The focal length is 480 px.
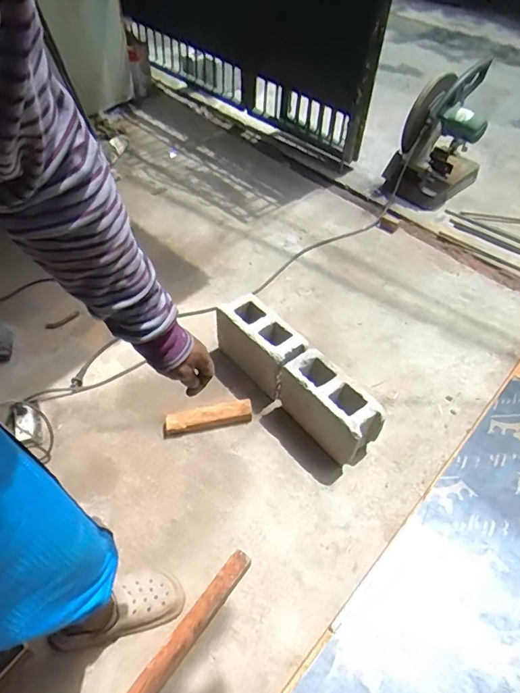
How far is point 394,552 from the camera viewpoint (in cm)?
116.0

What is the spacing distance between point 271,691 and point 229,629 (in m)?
0.144

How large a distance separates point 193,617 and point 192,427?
0.487 m

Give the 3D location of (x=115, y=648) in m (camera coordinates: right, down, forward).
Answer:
(-0.304, 0.634, 1.015)

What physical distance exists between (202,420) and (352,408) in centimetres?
43.4

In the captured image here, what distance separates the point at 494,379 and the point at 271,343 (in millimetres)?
740

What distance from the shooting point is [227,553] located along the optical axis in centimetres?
116.3

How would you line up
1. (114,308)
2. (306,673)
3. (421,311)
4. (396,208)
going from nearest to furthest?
1. (114,308)
2. (306,673)
3. (421,311)
4. (396,208)

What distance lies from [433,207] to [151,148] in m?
1.457

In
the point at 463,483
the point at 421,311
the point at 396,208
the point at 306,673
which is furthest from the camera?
the point at 396,208

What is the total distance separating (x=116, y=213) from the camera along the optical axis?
0.447 metres

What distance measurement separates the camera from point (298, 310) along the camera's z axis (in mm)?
1725

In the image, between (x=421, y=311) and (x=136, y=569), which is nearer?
(x=136, y=569)

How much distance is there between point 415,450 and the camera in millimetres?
1360

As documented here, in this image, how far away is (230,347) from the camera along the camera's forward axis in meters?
1.494

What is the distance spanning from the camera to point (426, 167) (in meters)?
2.124

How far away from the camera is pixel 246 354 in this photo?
145.3cm

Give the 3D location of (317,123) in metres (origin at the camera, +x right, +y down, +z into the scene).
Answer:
(0.277, -1.082, 2.344)

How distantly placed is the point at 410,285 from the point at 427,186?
0.570 meters

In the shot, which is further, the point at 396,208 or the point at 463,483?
the point at 396,208

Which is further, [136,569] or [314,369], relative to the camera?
[314,369]

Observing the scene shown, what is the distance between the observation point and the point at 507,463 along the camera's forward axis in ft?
4.254

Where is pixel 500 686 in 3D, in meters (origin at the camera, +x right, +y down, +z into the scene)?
(0.475, 0.673, 0.957)
